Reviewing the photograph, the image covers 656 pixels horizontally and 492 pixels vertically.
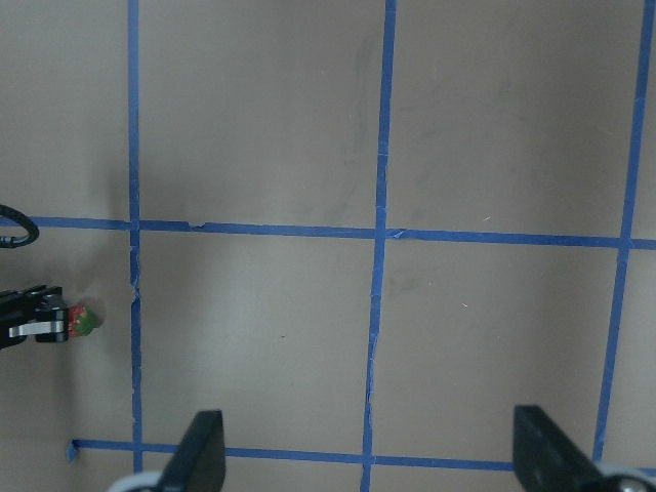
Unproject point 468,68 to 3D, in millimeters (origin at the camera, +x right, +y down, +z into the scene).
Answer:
(131, -168, 446)

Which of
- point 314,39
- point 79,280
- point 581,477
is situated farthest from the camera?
point 79,280

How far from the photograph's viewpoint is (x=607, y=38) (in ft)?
1.439

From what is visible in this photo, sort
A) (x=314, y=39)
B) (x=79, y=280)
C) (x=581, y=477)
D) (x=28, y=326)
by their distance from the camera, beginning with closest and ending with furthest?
(x=581, y=477)
(x=28, y=326)
(x=314, y=39)
(x=79, y=280)

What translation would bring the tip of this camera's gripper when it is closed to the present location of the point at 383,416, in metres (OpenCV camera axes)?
(0.043, 0.115, 0.327)

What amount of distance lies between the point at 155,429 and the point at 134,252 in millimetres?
186

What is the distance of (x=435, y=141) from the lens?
45.4cm

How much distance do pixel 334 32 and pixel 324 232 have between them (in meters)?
0.188

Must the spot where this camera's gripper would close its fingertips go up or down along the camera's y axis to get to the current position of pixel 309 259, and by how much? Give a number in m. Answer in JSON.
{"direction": "up", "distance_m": 0.046}

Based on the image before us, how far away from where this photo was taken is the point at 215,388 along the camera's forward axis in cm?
48.8

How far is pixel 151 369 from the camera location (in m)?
0.487

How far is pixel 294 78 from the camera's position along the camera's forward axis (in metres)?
0.452

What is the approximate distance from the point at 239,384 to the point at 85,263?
0.197 m

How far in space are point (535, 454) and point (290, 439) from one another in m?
0.401

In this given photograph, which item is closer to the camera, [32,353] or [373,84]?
[373,84]

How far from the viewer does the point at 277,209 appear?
46.6 cm

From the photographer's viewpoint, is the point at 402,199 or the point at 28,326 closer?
the point at 28,326

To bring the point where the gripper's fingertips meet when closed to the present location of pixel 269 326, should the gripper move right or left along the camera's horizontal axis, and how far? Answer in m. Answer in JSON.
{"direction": "left", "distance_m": 0.073}

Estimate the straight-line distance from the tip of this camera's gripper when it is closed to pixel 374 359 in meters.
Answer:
0.326

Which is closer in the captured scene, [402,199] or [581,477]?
[581,477]

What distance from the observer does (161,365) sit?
19.14 inches

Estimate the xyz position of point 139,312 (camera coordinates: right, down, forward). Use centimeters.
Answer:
(-19.2, 6.5, 48.1)

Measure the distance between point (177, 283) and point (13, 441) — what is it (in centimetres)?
24.8

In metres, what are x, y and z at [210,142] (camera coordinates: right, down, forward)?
(-0.115, -0.102, 0.461)

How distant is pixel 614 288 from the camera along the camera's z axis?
0.465m

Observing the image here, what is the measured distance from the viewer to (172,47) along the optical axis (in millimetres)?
452

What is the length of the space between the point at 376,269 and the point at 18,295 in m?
0.310
